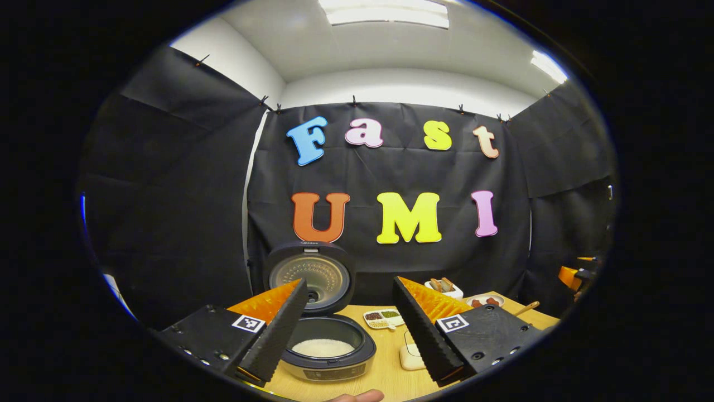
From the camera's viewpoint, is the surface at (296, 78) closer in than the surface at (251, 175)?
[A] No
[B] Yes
[A] No
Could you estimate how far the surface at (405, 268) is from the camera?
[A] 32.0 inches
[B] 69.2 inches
[A] 32.0 inches
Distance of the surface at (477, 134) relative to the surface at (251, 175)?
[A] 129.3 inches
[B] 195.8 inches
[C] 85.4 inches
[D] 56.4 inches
[D] 56.4 inches
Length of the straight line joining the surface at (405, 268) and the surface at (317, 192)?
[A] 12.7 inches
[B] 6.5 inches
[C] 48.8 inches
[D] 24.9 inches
[D] 24.9 inches
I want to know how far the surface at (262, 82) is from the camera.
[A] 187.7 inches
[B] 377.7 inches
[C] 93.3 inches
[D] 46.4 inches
[D] 46.4 inches
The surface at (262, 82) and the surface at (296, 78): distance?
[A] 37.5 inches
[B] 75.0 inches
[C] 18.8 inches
[C] 18.8 inches
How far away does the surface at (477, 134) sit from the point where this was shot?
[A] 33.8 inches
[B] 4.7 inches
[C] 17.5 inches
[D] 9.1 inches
[A] 33.8 inches
